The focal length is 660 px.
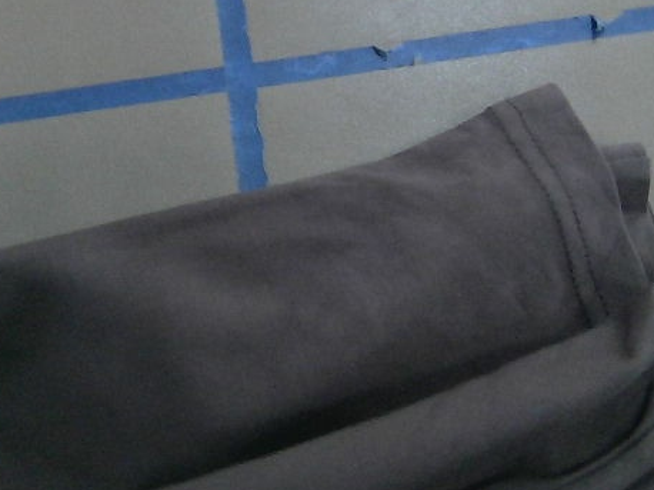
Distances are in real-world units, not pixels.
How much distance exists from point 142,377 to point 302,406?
4.6cm

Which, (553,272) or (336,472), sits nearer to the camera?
(336,472)

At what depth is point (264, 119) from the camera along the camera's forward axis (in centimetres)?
22.3

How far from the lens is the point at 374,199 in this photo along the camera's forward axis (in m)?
0.202

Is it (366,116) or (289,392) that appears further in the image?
(366,116)

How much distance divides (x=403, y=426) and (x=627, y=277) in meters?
0.081

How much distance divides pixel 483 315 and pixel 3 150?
0.165 meters

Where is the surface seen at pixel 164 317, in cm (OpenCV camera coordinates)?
(-4.7, 2.1, 19.2)

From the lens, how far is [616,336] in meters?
0.189

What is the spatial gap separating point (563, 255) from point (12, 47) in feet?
0.659

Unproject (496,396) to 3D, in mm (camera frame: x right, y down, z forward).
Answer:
(47, 42, 182)

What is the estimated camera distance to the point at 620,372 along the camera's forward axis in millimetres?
182

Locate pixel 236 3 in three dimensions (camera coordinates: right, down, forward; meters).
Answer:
(-0.033, -0.088, 0.239)

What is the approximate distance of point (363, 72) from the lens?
22.8cm

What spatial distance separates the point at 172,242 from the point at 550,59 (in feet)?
0.469

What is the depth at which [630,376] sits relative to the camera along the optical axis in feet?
0.598

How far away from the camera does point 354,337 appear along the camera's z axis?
190 mm

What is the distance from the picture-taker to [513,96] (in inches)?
8.77

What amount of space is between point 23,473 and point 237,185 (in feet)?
0.340

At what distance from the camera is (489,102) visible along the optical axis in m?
0.223

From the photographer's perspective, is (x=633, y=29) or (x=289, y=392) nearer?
(x=289, y=392)

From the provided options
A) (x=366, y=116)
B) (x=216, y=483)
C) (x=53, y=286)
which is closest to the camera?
(x=216, y=483)

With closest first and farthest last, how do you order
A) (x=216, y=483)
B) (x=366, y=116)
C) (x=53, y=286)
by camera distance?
(x=216, y=483) → (x=53, y=286) → (x=366, y=116)
